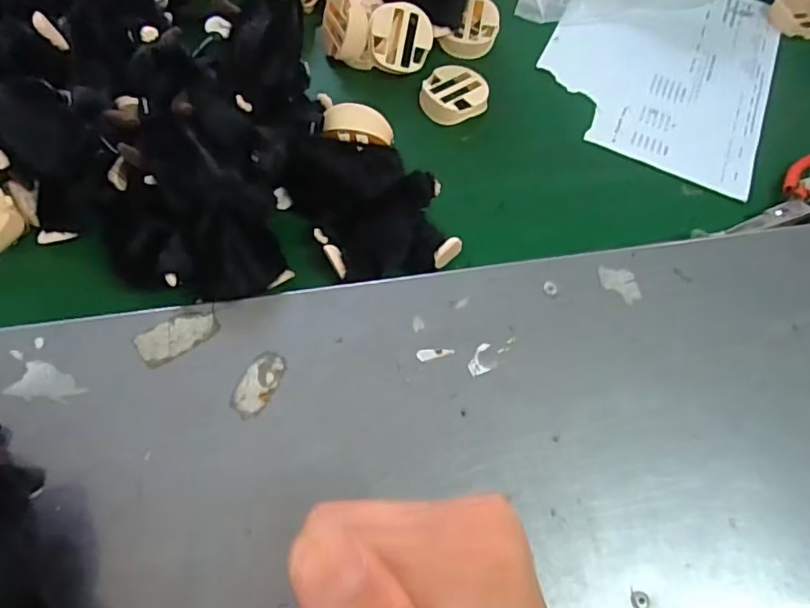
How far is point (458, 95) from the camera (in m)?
0.474
